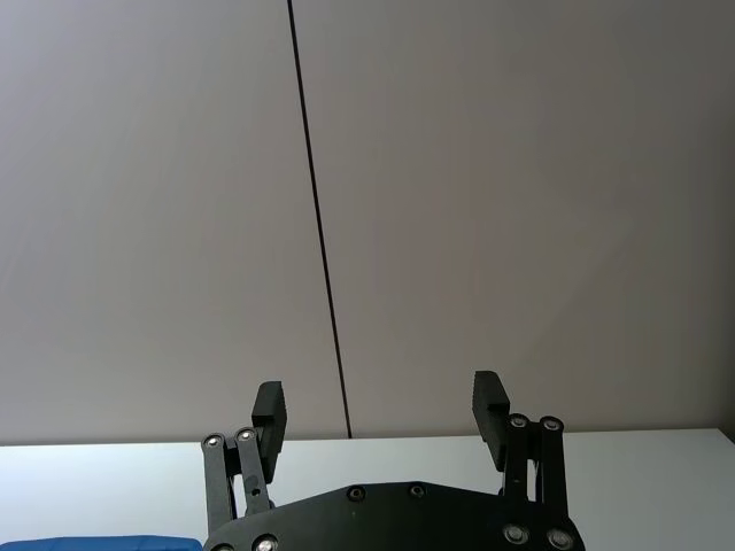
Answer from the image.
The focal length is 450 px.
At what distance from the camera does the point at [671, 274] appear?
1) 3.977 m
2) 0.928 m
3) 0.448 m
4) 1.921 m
3
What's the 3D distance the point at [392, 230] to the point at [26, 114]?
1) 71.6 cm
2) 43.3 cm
2
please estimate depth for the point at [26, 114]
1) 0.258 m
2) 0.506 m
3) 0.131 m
2
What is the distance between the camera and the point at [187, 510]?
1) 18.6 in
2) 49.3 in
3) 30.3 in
1
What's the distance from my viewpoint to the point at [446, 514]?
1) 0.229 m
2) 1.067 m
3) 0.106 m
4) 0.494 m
3
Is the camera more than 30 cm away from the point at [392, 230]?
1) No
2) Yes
2
